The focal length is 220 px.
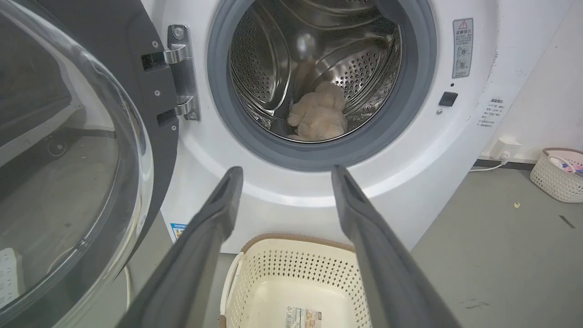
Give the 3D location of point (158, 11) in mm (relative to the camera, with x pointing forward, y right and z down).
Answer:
(282, -166, -191)

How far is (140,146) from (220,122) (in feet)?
0.600

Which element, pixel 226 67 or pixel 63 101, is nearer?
pixel 63 101

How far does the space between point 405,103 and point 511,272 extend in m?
0.701

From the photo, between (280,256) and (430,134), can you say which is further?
(280,256)

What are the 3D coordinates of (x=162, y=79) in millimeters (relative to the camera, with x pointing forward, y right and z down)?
(283, -160, -100)

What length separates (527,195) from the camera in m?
0.911

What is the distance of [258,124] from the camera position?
0.451 metres

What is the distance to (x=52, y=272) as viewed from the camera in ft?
0.771

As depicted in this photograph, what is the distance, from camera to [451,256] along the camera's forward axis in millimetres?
656

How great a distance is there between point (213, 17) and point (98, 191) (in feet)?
0.862

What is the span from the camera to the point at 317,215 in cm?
47.9

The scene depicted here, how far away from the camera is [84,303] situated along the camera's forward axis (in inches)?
7.96

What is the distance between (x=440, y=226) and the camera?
0.742 m

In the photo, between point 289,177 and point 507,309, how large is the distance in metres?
0.680

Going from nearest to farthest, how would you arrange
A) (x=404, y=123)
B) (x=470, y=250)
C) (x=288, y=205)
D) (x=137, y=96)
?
(x=137, y=96) → (x=404, y=123) → (x=288, y=205) → (x=470, y=250)

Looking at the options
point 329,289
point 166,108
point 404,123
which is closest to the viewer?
point 166,108

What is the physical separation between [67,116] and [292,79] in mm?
597

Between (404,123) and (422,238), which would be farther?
(422,238)

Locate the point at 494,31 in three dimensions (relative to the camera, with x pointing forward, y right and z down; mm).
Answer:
(273, 273, -167)

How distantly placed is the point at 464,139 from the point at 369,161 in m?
0.157

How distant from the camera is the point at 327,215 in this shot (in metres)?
0.479

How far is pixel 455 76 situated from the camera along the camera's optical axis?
1.062ft
